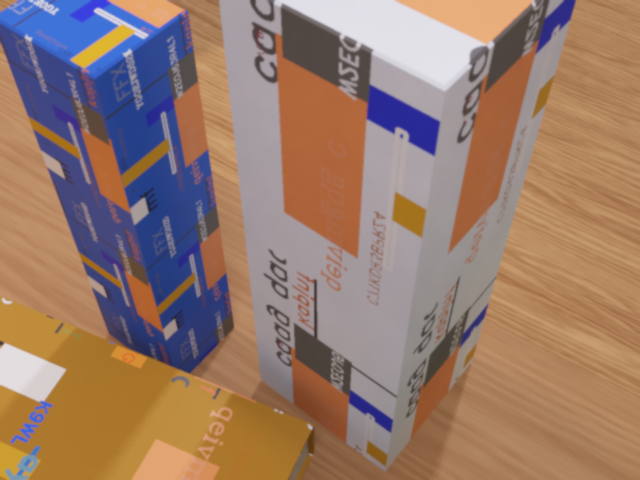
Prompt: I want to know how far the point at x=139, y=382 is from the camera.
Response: 35.4 cm

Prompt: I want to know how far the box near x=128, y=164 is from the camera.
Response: 27.1 cm

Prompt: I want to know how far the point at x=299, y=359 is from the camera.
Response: 34.0 cm

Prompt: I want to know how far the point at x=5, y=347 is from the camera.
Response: 36.4 cm

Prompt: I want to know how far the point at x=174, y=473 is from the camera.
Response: 32.9 cm

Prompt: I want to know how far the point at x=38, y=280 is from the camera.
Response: 41.9 cm

